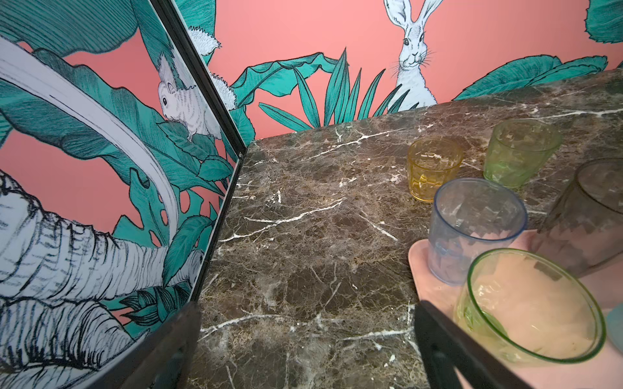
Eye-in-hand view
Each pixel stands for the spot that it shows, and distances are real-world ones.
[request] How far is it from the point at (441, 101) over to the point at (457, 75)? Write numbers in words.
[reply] seven centimetres
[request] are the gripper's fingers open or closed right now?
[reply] they're open, with a wide gap between them.
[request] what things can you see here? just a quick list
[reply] colored glasses, pink tray or mat, marble surface, jungle mural
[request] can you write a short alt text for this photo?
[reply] a gripper reaches over a dark marble surface with colorful glasses on the right and a pink wall mural of leaves and animals behind.
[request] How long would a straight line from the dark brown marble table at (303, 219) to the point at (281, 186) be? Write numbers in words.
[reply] twelve centimetres
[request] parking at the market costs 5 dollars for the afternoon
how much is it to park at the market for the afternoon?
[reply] it's 5 dollars for the afternoon.
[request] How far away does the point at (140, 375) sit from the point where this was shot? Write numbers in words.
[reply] six centimetres
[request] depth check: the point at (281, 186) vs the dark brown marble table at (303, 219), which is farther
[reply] the point at (281, 186)
